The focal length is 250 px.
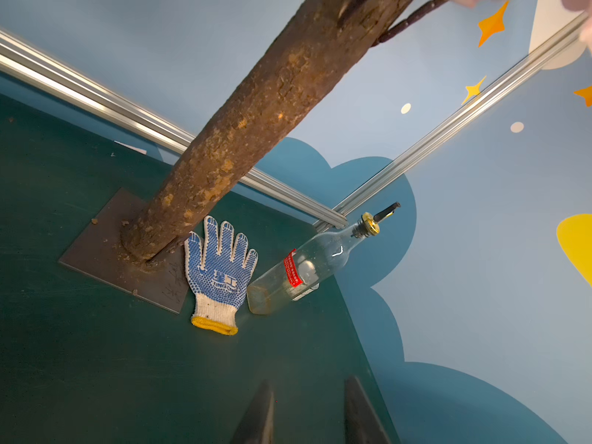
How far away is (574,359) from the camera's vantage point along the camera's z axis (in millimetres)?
431

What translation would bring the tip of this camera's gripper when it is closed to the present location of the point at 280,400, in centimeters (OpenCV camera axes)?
(-2.9, 21.4, 29.5)

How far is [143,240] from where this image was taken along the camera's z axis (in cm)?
31.6

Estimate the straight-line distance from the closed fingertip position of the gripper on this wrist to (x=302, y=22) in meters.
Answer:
0.21

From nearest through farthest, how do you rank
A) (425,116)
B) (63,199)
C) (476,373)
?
(63,199) < (476,373) < (425,116)

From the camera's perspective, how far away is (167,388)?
28.6cm

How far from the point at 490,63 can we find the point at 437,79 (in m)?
0.14

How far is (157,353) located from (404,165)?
0.70 metres

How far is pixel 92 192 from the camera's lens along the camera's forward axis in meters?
0.35

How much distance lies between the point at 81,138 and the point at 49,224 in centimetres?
14.6

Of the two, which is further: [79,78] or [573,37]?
[573,37]

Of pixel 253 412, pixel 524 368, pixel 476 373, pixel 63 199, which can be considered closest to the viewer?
pixel 253 412

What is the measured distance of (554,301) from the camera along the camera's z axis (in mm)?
468

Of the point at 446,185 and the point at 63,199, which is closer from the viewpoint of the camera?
the point at 63,199

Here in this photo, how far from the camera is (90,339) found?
263 millimetres

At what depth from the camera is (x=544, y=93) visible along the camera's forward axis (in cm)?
56.0

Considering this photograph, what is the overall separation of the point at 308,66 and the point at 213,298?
323 mm

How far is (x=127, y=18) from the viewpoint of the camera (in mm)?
343

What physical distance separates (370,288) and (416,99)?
0.47 meters

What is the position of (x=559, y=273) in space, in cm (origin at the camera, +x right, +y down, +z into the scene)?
(53.9, 9.9, 47.2)

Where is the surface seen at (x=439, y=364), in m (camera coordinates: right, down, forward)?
(0.351, 0.326, 0.566)

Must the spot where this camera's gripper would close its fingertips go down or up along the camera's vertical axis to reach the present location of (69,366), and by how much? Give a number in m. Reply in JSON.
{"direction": "down", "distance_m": 0.073}

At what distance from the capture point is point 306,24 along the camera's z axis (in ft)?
0.60

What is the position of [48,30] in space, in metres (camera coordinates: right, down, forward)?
(-0.292, -0.212, 0.329)

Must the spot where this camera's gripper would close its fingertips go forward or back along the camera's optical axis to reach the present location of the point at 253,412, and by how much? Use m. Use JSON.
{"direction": "back", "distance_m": 0.018}

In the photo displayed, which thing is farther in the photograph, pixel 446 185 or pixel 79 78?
pixel 446 185

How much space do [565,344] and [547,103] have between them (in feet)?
1.59
